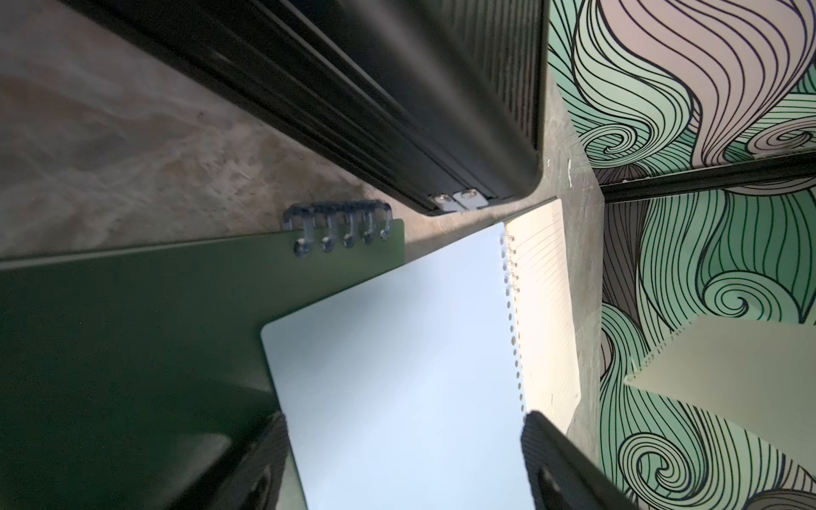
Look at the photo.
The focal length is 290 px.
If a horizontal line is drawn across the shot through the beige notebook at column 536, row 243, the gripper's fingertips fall below it.
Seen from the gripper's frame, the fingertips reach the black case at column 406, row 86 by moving 0 cm to the right, 9 cm up and 2 cm forward.
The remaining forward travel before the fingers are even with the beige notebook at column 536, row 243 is 19 cm.
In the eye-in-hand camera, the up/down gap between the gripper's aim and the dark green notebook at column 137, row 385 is 3 cm up.
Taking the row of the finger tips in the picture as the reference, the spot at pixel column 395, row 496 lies below it.
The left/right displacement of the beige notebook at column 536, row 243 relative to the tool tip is 13 cm to the right.
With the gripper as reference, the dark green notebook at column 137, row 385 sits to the left.
